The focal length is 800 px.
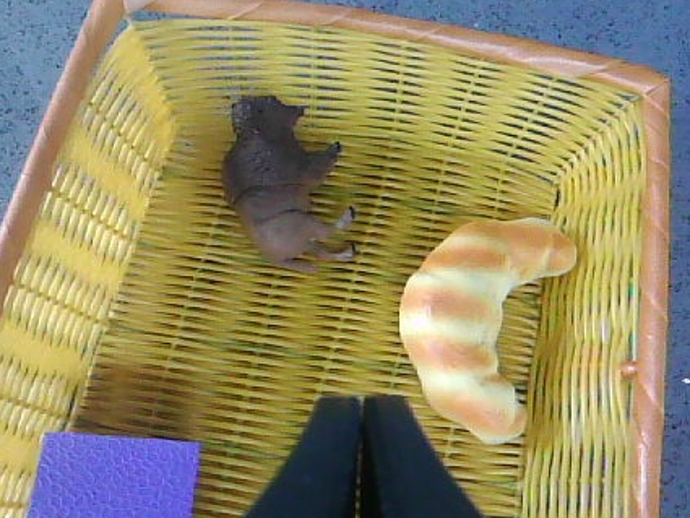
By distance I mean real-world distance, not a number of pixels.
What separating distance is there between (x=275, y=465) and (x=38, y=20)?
11.63 inches

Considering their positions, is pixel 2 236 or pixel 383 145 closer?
pixel 2 236

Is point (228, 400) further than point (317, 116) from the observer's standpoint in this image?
No

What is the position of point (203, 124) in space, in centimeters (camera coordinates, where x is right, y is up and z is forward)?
(-7.5, 7.2, 42.7)

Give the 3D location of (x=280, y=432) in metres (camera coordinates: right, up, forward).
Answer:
(-0.031, -0.083, 0.384)

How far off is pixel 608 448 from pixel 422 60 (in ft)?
0.666

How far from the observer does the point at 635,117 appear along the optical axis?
389mm

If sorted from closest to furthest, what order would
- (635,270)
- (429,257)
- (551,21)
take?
(635,270), (429,257), (551,21)

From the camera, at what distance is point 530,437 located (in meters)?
0.381

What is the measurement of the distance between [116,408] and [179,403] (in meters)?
0.029

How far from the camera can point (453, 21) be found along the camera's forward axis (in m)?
0.479

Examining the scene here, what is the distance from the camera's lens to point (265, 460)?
14.93 inches

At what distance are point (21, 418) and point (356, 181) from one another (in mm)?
198

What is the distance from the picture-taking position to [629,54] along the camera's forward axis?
471mm

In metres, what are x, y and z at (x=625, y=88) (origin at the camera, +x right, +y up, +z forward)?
(0.137, 0.083, 0.390)

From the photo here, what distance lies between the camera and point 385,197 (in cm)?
42.5

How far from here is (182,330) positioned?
15.67 inches

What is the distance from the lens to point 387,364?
1.300 ft

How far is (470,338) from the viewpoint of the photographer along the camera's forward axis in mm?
363

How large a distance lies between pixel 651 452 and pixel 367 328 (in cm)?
14.4

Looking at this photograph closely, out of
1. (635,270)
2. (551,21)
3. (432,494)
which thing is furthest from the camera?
(551,21)

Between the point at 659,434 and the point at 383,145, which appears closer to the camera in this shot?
the point at 659,434

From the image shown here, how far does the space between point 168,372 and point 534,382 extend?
0.590ft
